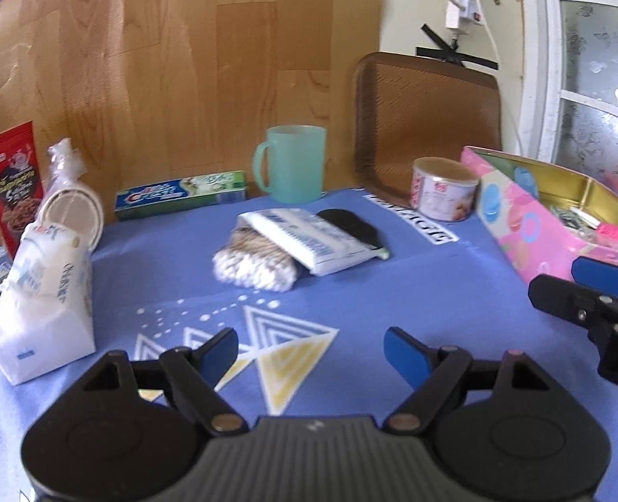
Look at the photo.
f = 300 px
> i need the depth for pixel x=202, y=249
29.2 cm
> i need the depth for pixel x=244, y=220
26.4 cm
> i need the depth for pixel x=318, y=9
36.1 cm
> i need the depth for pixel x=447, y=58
44.7 cm
